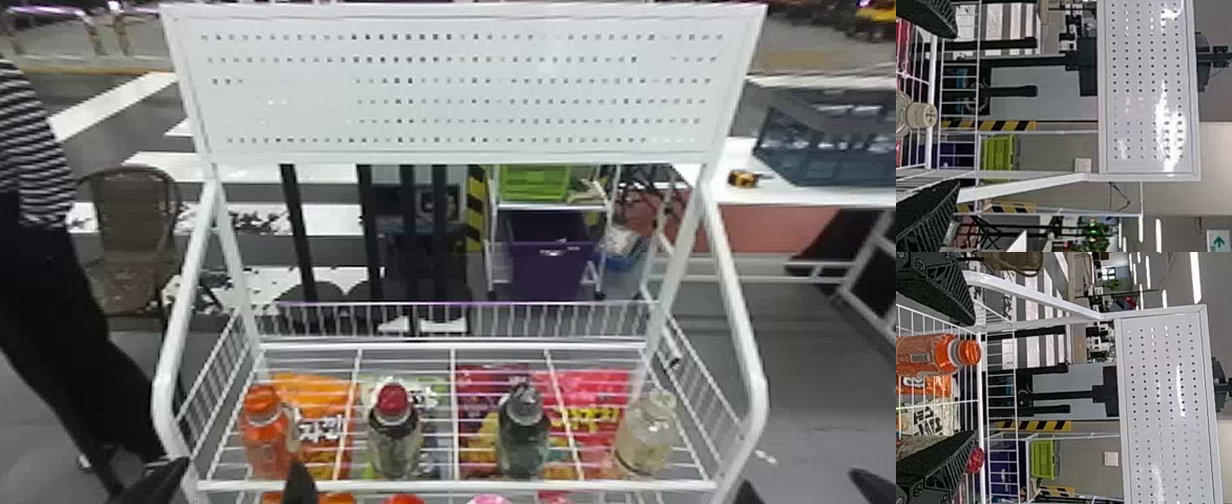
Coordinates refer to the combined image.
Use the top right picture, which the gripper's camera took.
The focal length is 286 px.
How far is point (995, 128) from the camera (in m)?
2.222
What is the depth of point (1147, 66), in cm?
56.0
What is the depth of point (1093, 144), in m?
2.173
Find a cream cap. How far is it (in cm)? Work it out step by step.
Position in the image: (921, 114)
Edge pixels: (921, 102), (921, 128)
Apparent size = 128 − 102 = 26 px
Actual size ≈ 3.0 cm
Depth = focal length × actual size / apparent size = 286 × 3.0 / 26 = 33.0 cm
